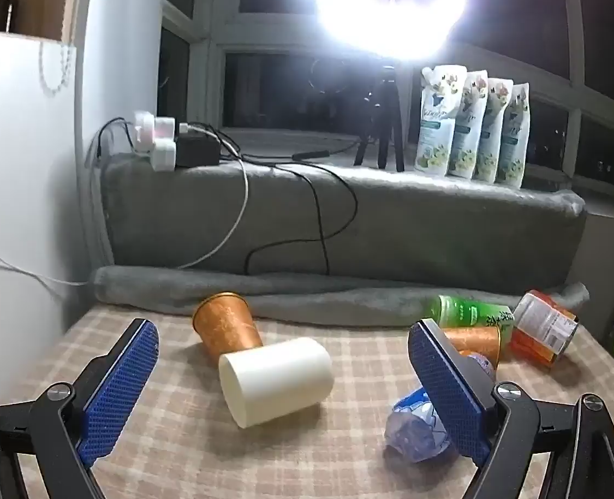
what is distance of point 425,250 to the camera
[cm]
47.9
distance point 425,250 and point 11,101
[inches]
23.6
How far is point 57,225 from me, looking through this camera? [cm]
39.9
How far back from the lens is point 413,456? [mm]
248
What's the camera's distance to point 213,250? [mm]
475
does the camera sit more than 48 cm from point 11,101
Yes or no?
no
